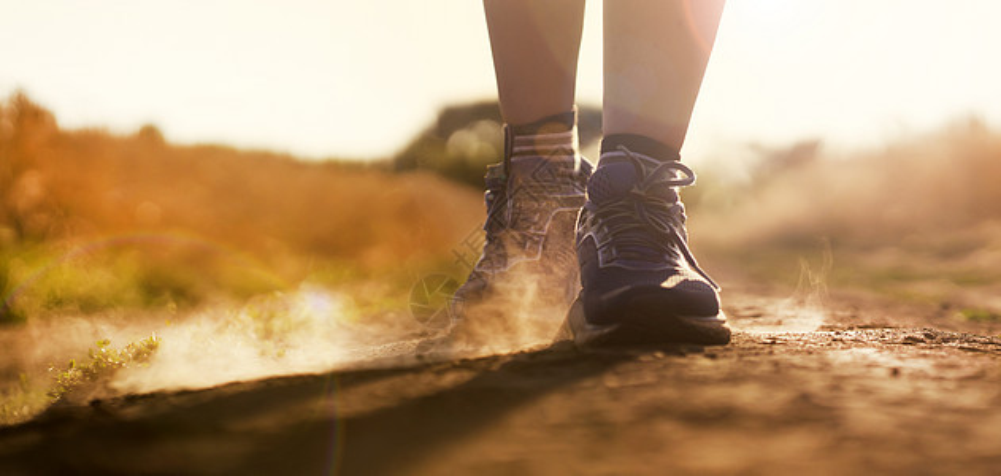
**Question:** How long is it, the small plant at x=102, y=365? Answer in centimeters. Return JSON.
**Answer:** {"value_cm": 9.6}

